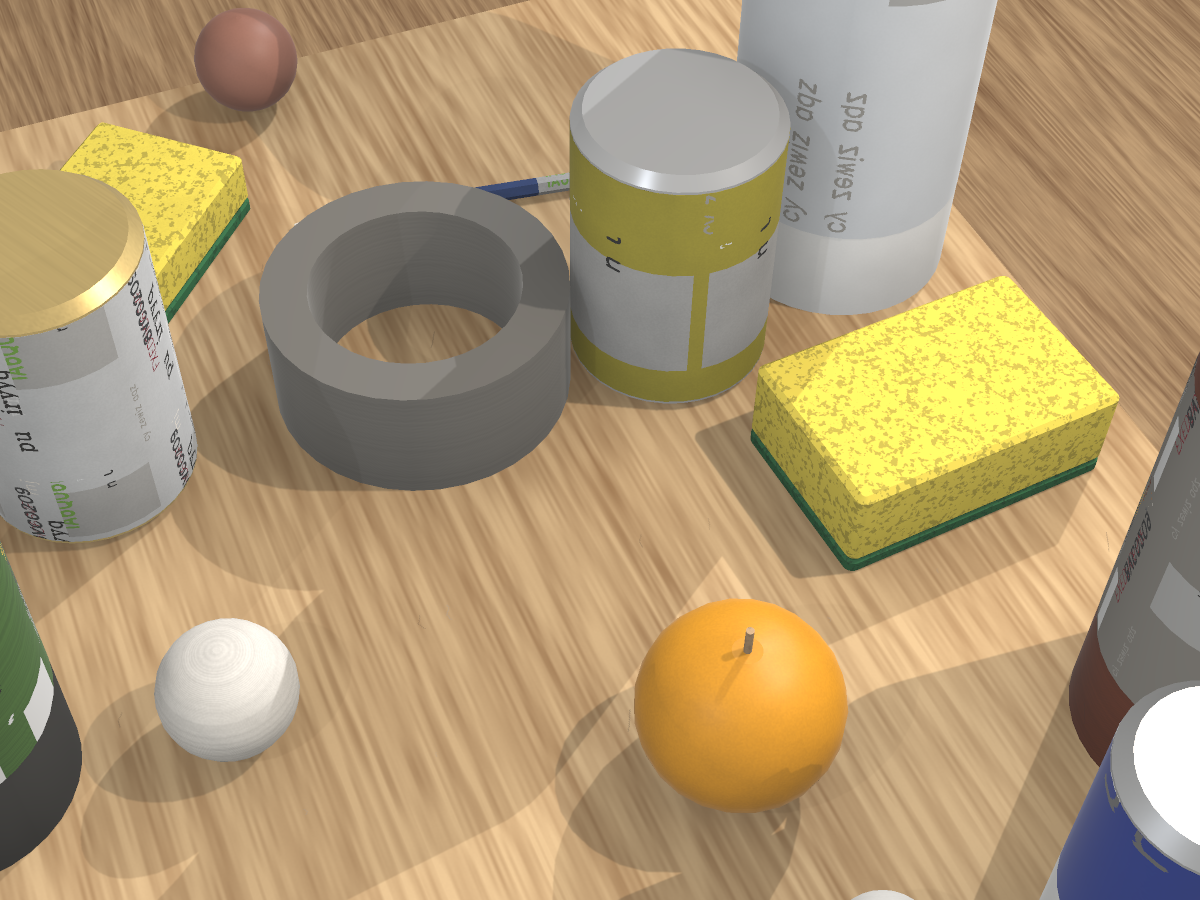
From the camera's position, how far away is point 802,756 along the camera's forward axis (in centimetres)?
50.4

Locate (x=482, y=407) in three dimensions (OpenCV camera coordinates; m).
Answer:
(-0.040, -0.014, 0.595)

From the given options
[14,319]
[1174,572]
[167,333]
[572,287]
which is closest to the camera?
[1174,572]

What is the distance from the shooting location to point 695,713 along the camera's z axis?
1.646 ft

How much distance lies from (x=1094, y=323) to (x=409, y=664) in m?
1.548

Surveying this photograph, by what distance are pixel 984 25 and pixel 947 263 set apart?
0.401 feet

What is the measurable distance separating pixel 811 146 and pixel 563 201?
13.3 centimetres

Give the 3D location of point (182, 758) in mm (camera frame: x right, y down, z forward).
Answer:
(-131, 97, 549)

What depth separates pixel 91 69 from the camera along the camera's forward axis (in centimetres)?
224.6

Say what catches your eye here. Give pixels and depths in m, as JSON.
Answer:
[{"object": "ball", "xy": [227, 690], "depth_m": 0.519}]

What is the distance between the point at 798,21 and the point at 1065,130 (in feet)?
5.597

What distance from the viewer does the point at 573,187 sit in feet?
1.960

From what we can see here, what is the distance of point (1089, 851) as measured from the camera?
421 mm

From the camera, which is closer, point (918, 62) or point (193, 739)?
point (193, 739)

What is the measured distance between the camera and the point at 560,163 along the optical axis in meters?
0.733

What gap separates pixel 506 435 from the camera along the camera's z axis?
61.3 centimetres

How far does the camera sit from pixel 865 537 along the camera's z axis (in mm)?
585

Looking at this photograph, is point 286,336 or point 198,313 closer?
point 286,336
